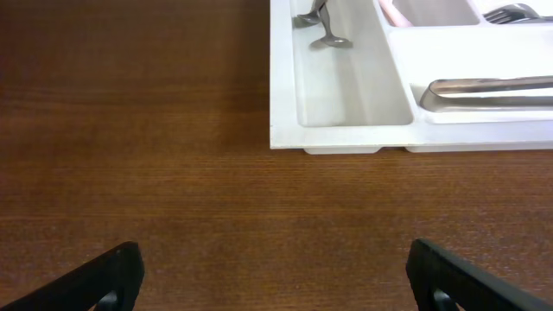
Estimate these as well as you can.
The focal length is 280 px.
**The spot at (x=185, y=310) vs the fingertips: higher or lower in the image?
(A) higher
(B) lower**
B

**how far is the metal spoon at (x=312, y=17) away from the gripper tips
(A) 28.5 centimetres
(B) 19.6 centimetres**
A

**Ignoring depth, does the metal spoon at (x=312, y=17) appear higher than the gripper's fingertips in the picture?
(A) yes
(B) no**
A

